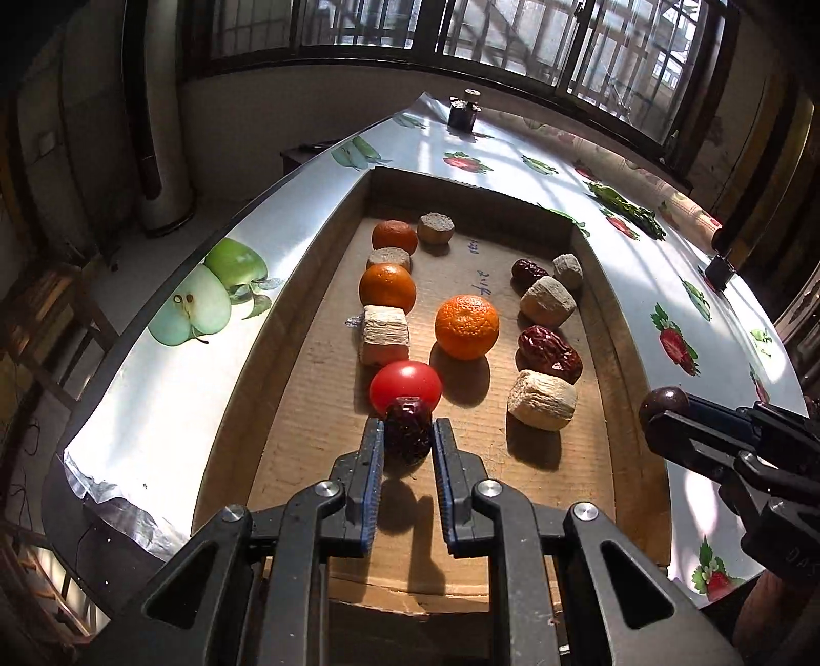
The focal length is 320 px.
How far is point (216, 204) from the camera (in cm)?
153.6
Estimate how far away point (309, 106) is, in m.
1.07
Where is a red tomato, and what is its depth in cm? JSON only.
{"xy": [400, 378], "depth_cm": 13.5}
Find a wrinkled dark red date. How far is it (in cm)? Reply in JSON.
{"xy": [548, 354], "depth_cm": 16.5}
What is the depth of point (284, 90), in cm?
101.0
